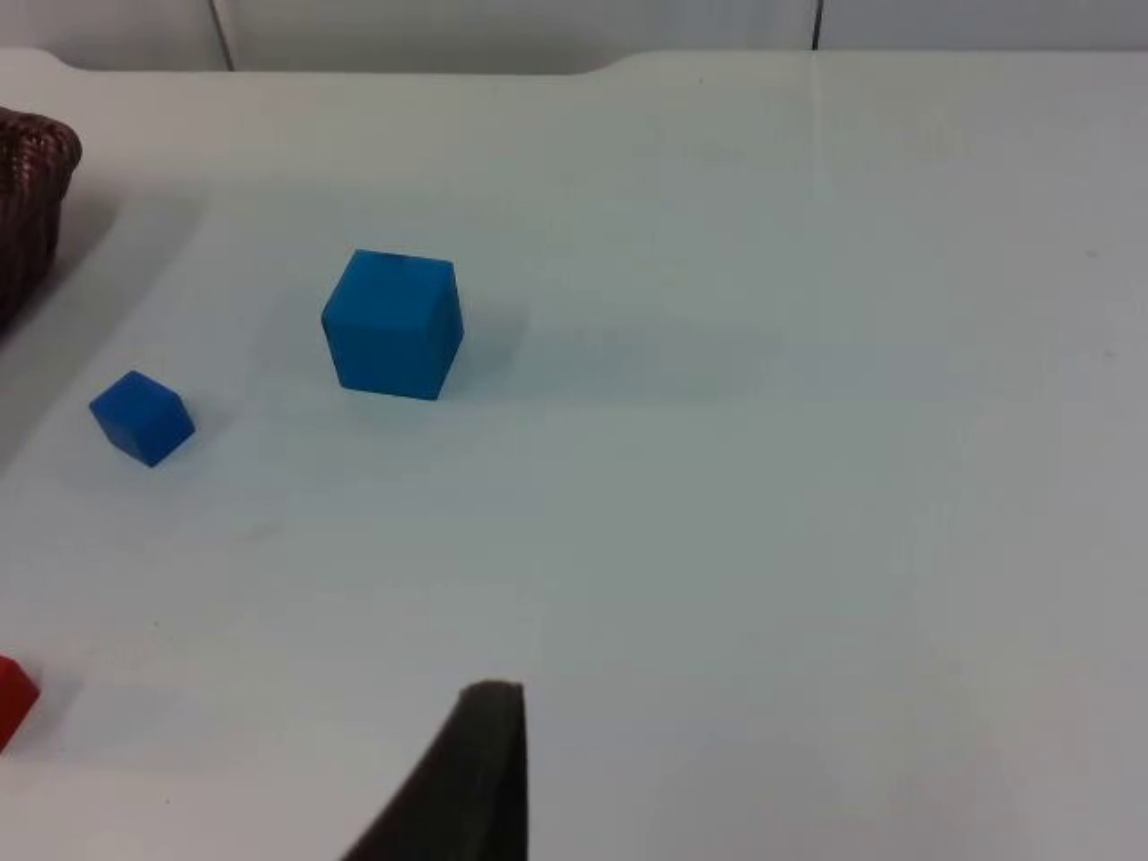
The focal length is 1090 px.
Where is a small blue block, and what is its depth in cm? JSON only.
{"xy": [142, 418], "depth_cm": 49.7}
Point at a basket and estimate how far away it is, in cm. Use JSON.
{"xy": [36, 180], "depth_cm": 53.7}
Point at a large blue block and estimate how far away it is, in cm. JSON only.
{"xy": [391, 323], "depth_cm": 49.8}
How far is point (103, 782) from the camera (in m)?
0.415
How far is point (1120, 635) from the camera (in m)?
0.435
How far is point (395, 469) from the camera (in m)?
0.508
